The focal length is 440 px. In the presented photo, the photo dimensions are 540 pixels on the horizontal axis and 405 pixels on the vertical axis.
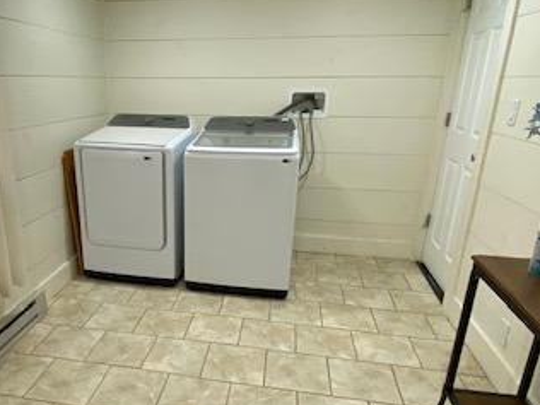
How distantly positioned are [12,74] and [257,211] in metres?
1.51

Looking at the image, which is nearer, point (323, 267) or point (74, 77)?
point (74, 77)

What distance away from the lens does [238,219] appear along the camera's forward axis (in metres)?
2.69

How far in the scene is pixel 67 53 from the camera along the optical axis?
270 cm

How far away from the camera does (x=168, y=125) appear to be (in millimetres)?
3116

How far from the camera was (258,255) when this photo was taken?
108 inches

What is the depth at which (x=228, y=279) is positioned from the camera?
9.17ft

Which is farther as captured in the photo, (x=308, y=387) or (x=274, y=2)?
(x=274, y=2)

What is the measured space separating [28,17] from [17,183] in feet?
2.91

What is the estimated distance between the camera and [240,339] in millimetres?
2334

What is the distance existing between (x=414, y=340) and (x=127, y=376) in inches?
59.5

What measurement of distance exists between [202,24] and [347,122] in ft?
4.10

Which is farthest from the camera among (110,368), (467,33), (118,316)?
(467,33)

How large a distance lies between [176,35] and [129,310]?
2002 millimetres

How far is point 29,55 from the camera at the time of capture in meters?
2.26

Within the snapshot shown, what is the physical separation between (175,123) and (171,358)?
1687 millimetres

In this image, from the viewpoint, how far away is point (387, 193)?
354cm

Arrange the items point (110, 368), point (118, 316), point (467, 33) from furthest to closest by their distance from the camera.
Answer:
point (467, 33) > point (118, 316) > point (110, 368)

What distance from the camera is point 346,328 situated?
8.34ft

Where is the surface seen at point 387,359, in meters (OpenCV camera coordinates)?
(0.55, 0.79, 2.29)

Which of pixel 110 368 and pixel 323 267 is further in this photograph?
pixel 323 267

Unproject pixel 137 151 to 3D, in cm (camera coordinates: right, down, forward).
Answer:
(-81, -30, 259)

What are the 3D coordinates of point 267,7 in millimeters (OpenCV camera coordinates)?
(-59, -1325, 3218)
